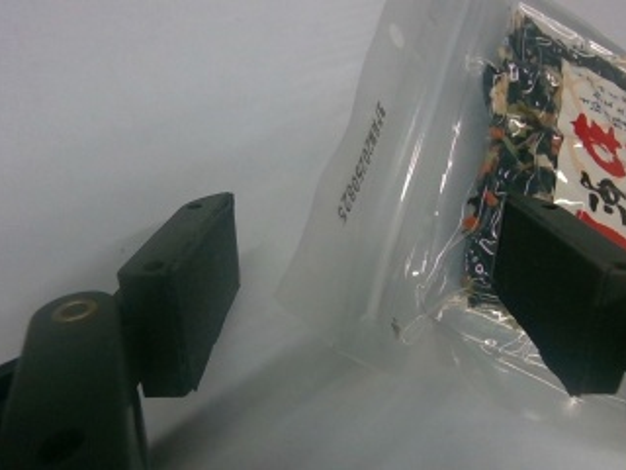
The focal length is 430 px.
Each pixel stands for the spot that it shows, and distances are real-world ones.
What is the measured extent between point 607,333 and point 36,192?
0.410ft

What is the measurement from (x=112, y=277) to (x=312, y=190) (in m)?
0.058

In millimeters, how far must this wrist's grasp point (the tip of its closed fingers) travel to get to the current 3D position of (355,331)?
31

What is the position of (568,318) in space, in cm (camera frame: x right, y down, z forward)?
(4.8, 1.6, 7.6)

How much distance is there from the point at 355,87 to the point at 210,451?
0.122 metres

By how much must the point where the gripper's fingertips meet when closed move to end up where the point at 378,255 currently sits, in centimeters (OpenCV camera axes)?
(0.8, 1.1, 1.7)

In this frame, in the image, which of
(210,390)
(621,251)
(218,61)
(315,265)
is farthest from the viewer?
(218,61)

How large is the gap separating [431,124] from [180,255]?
11.6 cm

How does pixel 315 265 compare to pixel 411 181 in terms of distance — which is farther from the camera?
pixel 411 181

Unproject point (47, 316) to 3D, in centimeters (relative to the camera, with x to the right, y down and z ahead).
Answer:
(-3.9, 1.2, 6.6)

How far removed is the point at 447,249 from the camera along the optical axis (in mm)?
132

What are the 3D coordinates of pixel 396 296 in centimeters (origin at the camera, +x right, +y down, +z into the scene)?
(2.4, 1.8, 12.0)

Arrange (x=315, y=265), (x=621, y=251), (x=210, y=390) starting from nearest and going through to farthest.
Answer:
1. (x=621, y=251)
2. (x=210, y=390)
3. (x=315, y=265)

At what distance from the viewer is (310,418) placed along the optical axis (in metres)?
0.100

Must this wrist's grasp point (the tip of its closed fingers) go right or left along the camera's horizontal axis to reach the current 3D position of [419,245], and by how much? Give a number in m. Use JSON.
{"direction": "right", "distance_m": 0.021}

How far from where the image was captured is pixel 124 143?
4.61 inches

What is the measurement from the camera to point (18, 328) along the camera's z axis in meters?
0.092

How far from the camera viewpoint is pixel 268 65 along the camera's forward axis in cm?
14.5

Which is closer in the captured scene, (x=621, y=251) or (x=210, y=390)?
(x=621, y=251)

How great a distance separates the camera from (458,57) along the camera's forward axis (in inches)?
7.01

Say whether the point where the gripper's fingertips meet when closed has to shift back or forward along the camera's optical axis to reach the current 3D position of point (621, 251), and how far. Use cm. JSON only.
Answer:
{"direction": "back", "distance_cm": 3.4}

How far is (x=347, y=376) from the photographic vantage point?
0.106 meters

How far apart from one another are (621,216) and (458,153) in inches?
2.23

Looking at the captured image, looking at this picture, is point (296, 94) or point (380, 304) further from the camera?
point (296, 94)

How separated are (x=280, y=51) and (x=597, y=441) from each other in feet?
0.521

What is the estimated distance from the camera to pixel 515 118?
14.3 cm

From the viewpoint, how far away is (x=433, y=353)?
0.378 ft
